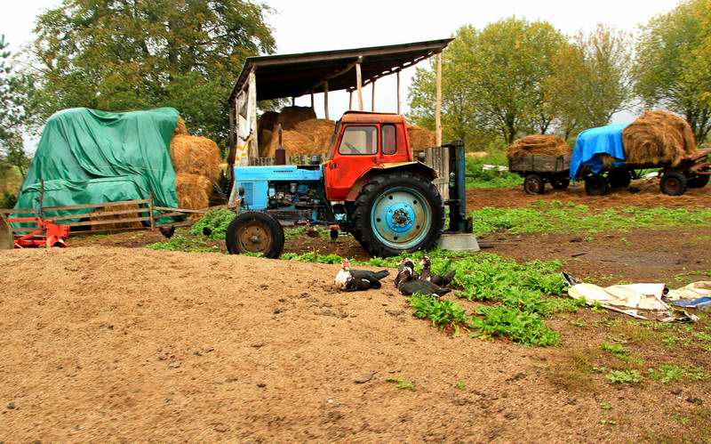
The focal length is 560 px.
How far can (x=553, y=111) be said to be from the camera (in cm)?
3152

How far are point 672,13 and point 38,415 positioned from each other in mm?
36131

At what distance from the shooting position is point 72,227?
13.4 m

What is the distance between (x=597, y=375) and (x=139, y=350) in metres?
3.01

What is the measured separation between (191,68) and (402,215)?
19.8 metres

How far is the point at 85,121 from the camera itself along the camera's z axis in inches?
599

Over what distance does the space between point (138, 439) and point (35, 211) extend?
12.0 metres

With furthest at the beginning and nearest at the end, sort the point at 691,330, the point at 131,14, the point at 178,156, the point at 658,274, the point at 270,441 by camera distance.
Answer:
the point at 131,14 > the point at 178,156 > the point at 658,274 > the point at 691,330 > the point at 270,441

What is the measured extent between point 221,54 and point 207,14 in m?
1.78

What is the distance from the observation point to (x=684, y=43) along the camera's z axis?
1153 inches

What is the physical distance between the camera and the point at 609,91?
2931cm

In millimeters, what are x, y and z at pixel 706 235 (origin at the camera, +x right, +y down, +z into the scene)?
(6089, 232, 9719)

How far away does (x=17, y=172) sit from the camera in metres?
21.5

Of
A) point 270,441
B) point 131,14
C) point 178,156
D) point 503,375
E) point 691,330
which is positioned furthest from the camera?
point 131,14

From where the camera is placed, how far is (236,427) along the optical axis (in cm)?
285

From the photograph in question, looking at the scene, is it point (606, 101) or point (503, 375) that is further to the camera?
point (606, 101)

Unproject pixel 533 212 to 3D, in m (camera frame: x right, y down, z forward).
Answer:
(4.48, -0.25, 14.09)

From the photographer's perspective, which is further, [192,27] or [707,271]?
[192,27]

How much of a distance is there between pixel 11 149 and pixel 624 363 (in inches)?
814

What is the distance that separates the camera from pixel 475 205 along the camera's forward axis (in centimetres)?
1781

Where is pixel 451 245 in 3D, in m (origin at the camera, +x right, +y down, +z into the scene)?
(1.50, 0.36, 8.73)

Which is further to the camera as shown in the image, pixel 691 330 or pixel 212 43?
pixel 212 43

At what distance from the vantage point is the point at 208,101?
22266 mm
